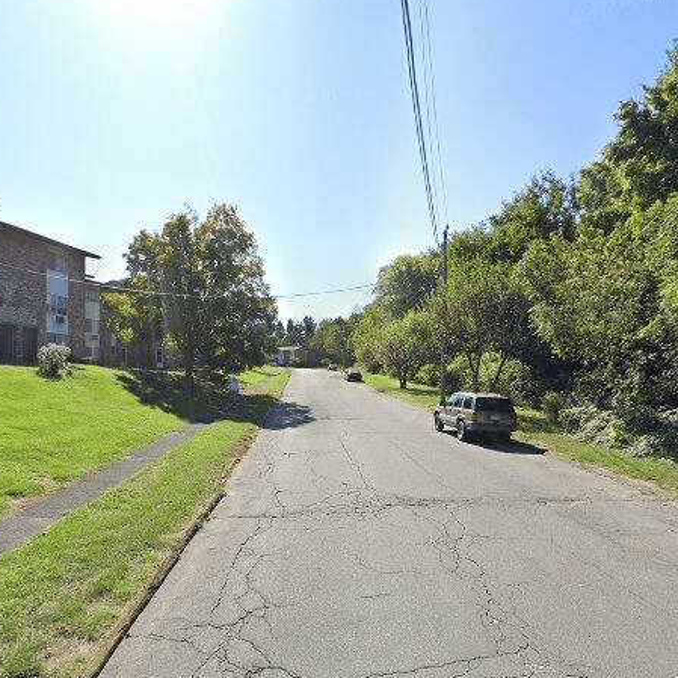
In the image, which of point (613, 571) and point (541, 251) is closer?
point (613, 571)

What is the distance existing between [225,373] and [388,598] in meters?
28.3

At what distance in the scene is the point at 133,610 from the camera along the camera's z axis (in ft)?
14.0

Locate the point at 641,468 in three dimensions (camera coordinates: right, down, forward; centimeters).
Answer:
(682, 298, 1083)

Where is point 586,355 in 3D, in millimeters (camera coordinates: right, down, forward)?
(9044, 705, 17968)

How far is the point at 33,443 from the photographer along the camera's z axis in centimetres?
1099

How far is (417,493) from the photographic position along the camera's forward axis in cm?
867

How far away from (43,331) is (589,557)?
36367mm

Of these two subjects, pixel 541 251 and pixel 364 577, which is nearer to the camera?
pixel 364 577

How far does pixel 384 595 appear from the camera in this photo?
4.63 metres

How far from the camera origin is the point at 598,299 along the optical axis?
16.2 meters

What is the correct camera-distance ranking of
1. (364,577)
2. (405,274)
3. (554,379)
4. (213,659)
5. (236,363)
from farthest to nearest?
(405,274)
(236,363)
(554,379)
(364,577)
(213,659)

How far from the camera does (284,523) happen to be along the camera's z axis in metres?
6.98

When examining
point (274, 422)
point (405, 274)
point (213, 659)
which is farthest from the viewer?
point (405, 274)

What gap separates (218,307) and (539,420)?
714 inches

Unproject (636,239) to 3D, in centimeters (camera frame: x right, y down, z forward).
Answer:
(993, -321, 1684)

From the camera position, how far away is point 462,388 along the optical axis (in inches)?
1333

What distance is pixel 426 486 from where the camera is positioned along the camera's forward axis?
914 cm

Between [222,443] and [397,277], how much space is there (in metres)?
48.4

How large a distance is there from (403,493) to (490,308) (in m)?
15.8

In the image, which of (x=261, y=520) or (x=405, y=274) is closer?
(x=261, y=520)

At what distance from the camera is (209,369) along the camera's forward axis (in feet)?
108

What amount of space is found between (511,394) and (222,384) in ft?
62.1
